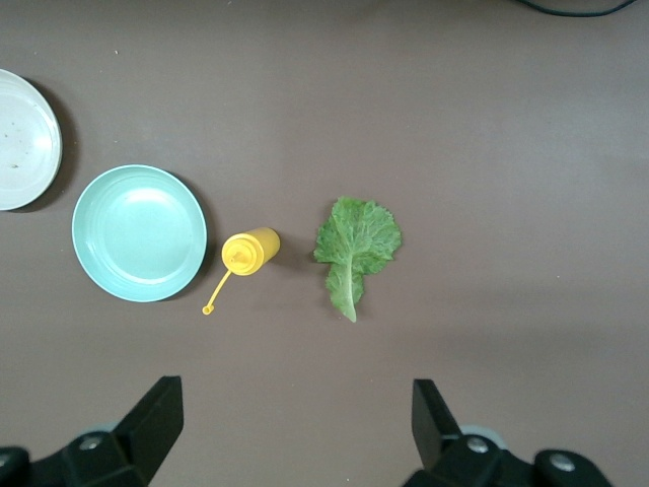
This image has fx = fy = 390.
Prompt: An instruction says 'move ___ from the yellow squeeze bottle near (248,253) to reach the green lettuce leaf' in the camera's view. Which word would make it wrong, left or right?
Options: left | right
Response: left

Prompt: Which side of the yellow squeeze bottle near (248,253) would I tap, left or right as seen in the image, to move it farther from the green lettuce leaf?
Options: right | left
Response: right

